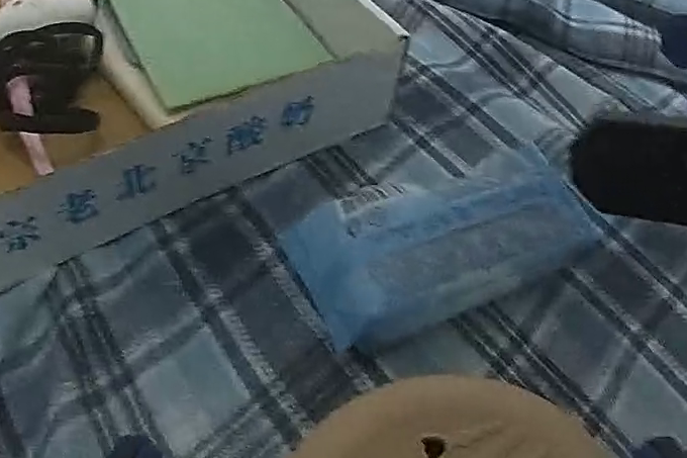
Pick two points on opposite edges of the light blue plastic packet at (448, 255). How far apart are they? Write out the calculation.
Actual size: about 3.5 cm
Endpoints: (419, 187), (471, 307)
Apparent size = sqrt((471 - 419)^2 + (307 - 187)^2) = 131 px
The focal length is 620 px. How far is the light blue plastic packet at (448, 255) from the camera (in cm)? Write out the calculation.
Distance from the camera = focal length * actual size / apparent size = 620 * 3.5 / 131 = 16.6 cm
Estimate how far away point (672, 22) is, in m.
0.173
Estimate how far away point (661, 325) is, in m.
0.181
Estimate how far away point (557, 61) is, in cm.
26.7
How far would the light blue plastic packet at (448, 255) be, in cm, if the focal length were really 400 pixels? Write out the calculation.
Distance from the camera = focal length * actual size / apparent size = 400 * 3.5 / 131 = 10.7 cm
